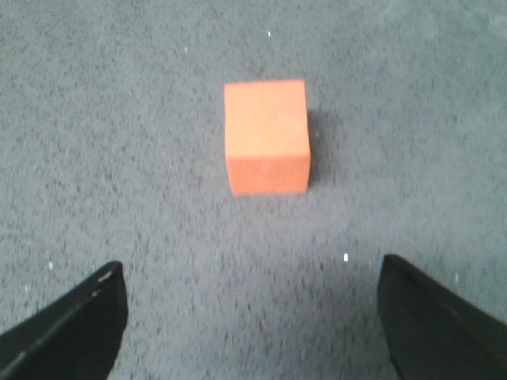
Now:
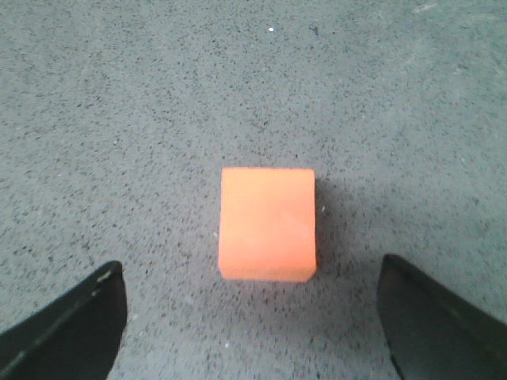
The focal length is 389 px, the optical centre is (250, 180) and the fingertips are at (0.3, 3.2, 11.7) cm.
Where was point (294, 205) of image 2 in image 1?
[288, 108]
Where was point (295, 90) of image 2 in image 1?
[287, 41]
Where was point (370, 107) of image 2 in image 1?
[354, 49]
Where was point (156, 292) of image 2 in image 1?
[173, 210]
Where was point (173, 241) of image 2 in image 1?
[185, 167]
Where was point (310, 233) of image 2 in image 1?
[304, 128]
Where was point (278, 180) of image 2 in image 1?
[273, 91]
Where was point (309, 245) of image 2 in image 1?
[303, 137]
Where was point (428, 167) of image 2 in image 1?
[410, 93]
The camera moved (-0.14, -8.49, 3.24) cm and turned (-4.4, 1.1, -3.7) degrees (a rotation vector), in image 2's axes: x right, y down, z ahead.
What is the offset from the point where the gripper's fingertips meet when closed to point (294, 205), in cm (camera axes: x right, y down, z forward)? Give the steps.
Same point in image 1: (288, 108)
Lens distortion: small
Without the rotation = (288, 108) rotated by (4.4, -1.1, 3.7) degrees = (287, 79)
Disparity in y = 79 − 205 = -126 px
Pixels from centre = 79 − 180 = -101 px
Depth = (focal length × move down − pixels from centre × move ahead) ÷ disparity = (389 × (-8.49) − (-101) × 3.24) ÷ (-126) = (-3302.61 − (-327.24)) ÷ (-126) = -2975.37 ÷ (-126) = 23.6 cm
Right of the camera = (x − centre x) × depth ÷ focal length = (294 − 250) × 23.6 ÷ 389 = 2.7 cm
Down from the camera = (y − centre y) × depth ÷ focal length = (205 − 180) × 23.6 ÷ 389 = 1.5 cm
From the fingertips = (right, down, depth) − fingertips = (2.7, 1.5, 23.6) − (0.3, 3.2, 11.7) = (2.4, -1.7, 11.9) cm
Is that point where the fingertips would close? no
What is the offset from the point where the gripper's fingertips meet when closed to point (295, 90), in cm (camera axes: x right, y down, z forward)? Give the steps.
Same point in image 1: (287, 41)
Lens distortion: small
Without the rotation = (287, 41) rotated by (4.4, -1.1, 3.7) degrees = (291, 9)
Disparity in y = 9 − 90 = -81 px
Pixels from centre = 9 − 180 = -171 px
Depth = (focal length × move down − pixels from centre × move ahead) ÷ disparity = (389 × (-8.49) − (-171) × 3.24) ÷ (-81) = (-3302.61 − (-554.04)) ÷ (-81) = -2748.57 ÷ (-81) = 33.9 cm
Right of the camera = (x − centre x) × depth ÷ focal length = (295 − 250) × 33.9 ÷ 389 = 3.9 cm
Down from the camera = (y − centre y) × depth ÷ focal length = (90 − 180) × 33.9 ÷ 389 = -7.8 cm
From the fingertips = (right, down, depth) − fingertips = (3.9, -7.8, 33.9) − (0.3, 3.2, 11.7) = (3.6, -11.0, 22.2) cm
Is that point where the fingertips would close? no
